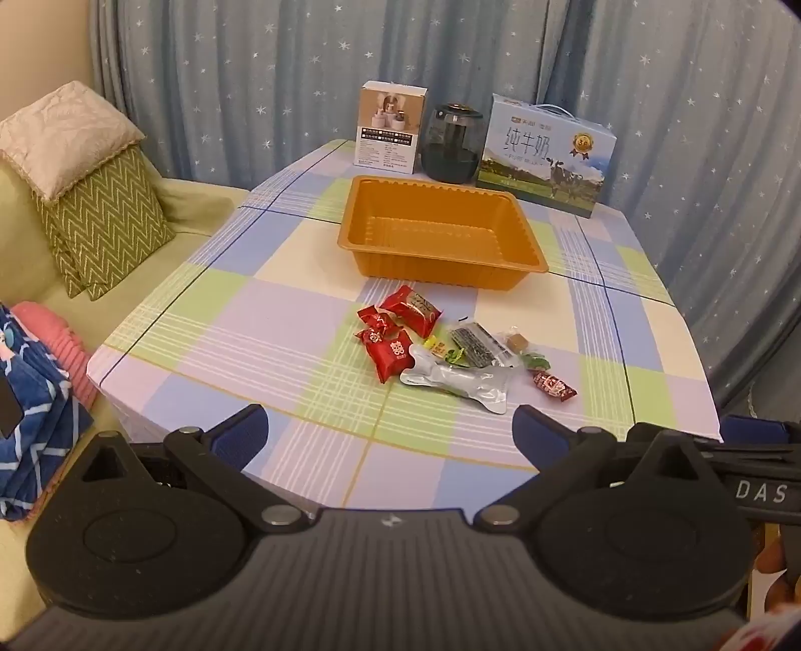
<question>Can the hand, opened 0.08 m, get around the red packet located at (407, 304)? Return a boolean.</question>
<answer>true</answer>
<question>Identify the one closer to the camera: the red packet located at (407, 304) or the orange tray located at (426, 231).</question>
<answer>red packet</answer>
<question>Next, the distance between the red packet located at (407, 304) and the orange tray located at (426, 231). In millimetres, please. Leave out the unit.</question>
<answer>221</answer>
